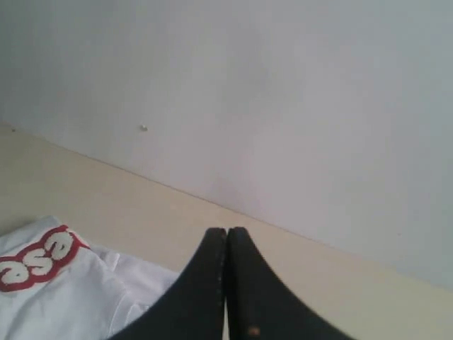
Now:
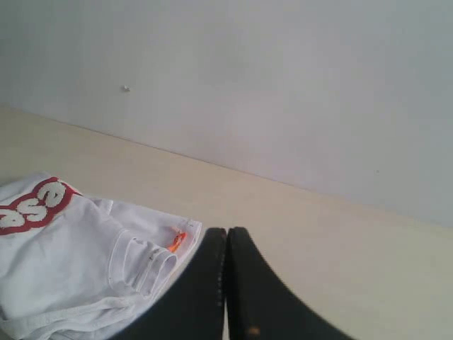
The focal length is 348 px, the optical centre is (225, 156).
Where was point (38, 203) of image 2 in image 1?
[45, 255]
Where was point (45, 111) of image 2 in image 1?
[65, 142]
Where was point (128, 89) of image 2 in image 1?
[146, 128]
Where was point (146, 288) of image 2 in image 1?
out of view
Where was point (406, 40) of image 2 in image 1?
[435, 107]
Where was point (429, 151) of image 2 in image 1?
out of view
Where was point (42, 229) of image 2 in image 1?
[45, 284]
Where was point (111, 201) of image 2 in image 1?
[117, 255]
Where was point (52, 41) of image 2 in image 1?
[75, 77]
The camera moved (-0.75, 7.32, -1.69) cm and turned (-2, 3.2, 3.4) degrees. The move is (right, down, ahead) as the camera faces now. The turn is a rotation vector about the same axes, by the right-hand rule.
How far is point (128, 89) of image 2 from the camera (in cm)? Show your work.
Same point in image 1: (146, 128)
Lens distortion: small
Corrected for the turn = (146, 128) rotated by (2, -3.2, -3.4) degrees = (123, 121)
Shift in y = 121 - 89 = 32 px
Pixels from centre = 121 - 156 = -35 px
Depth = (focal length · move down - pixels from centre · move ahead) / shift = (348 · 7.32 - (-35) · (-1.69)) / 32 = (2547.36 - 59.15) / 32 = 2488.21 / 32 = 77.8 cm
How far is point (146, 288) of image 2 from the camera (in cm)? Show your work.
Same point in image 1: out of view, so can't triangulate
Depth ≈ 43.5 cm
